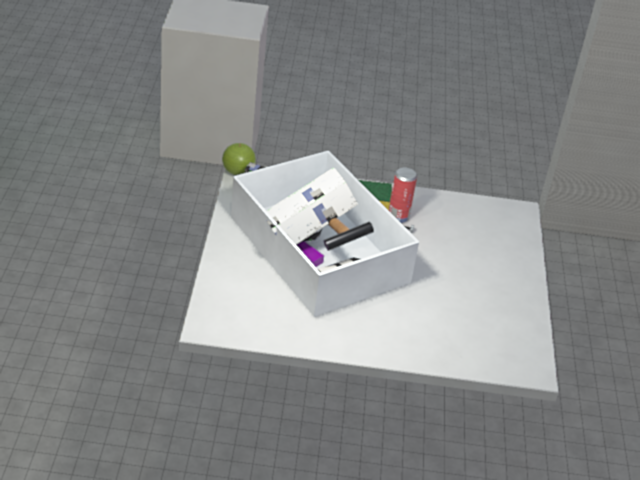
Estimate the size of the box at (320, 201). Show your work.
Actual size ≈ 17.2 cm
Edge pixels: (280, 227), (346, 185)
Size in pixels = √((346 − 280)² + (227 − 185)²) = 78 px
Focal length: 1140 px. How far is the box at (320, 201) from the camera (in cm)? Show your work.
Depth = focal length × actual size / size in pixels = 1140 × 17.2 / 78 = 251.4 cm
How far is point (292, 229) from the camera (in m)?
2.518
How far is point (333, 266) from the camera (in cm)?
250.0
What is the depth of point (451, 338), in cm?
245.1
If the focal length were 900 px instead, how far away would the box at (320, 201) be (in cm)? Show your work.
Depth = focal length × actual size / size in pixels = 900 × 17.2 / 78 = 198.5 cm
